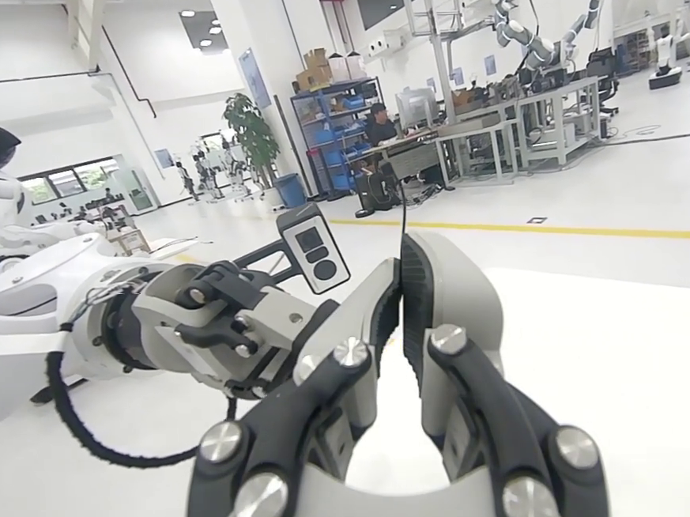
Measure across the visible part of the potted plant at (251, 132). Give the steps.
Real size ≈ 134.8 cm
Edge pixels: (232, 96), (275, 176)
Apparent size = √((275 - 232)² + (176 - 96)²) = 91 px
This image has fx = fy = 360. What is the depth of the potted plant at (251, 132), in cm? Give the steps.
Depth = focal length × real size / apparent size = 360 × 134.8 / 91 = 533.3 cm
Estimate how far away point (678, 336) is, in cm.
44.9
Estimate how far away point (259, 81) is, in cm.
517.3
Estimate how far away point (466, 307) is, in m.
0.091
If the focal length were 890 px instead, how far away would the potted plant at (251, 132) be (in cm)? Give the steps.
Depth = focal length × real size / apparent size = 890 × 134.8 / 91 = 1318.4 cm
